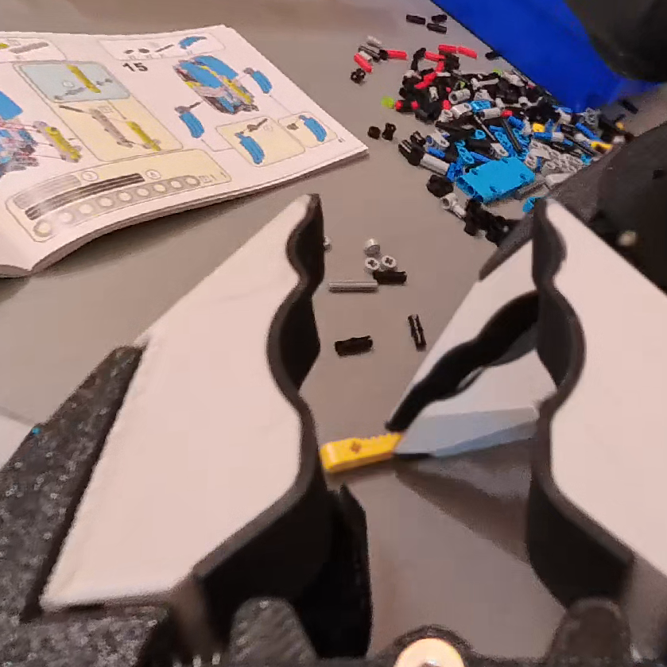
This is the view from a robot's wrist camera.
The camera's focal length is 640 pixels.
If I'm looking through this camera, how far away is the open instruction booklet at 5,145?
(1) 13.6 centimeters
(2) 56.4 centimeters
(3) 27.7 centimeters
=> 3
At what distance from the camera does the spot at pixel 537,111 appear?
(1) 43.4 centimeters
(2) 64.1 centimeters
=> 1
depth check: the spot at pixel 612,411 vs the spot at pixel 279,25, which is farther
(1) the spot at pixel 279,25
(2) the spot at pixel 612,411
=> 1
